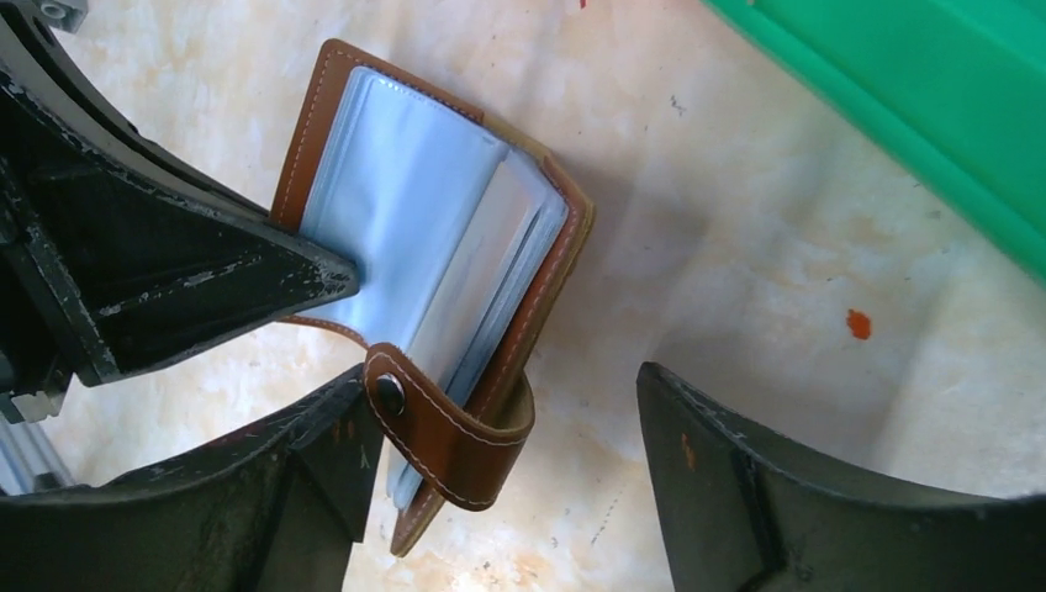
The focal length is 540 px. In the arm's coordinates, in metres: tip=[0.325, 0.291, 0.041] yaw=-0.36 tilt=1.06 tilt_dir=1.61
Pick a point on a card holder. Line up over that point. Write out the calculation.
Card holder: at (459, 443)
Going straight down, the gripper lands at: (509, 373)
Gap right in the picture: about 0.009 m (measured parallel to the ground, though from here the point appears left of the landing spot)
Gap up in the picture: about -0.014 m
Picture right, in the arm's axes = (cos(yaw), sin(yaw)) = (cos(-0.36), sin(-0.36)) = (0.936, -0.352)
Picture up, in the arm's axes = (-sin(yaw), cos(yaw)) = (0.352, 0.936)
Move = gap right * picture right + gap up * picture up = 0.009 * (0.936, -0.352) + (-0.014) * (0.352, 0.936) = (0.003, -0.016) m
Target = tip + move = (0.325, 0.291) + (0.003, -0.016) = (0.328, 0.275) m
Distance to move = sqrt(0.003^2 + (-0.016)^2) = 0.016 m
Lined up before moving (within 0.02 m)? 0.016 < 0.02, so yes
